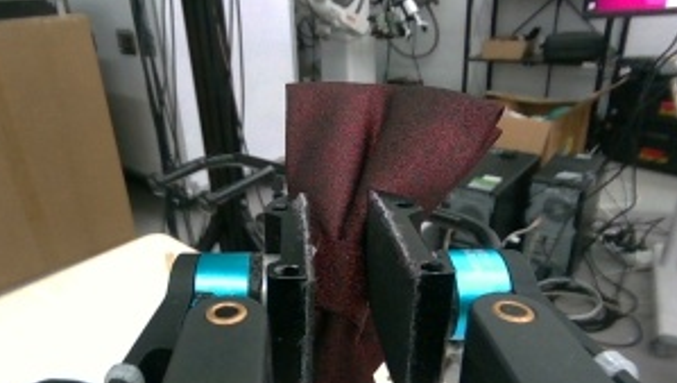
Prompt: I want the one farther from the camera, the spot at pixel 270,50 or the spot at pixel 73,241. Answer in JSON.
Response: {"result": "spot at pixel 270,50"}

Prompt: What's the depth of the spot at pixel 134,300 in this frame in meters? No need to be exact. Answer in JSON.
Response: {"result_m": 0.5}

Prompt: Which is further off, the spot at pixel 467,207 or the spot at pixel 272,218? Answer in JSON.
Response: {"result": "spot at pixel 467,207"}

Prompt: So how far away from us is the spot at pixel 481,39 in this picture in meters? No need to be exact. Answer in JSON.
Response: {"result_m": 3.2}

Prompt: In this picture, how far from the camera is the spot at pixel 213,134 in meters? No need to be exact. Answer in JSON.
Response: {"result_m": 1.3}

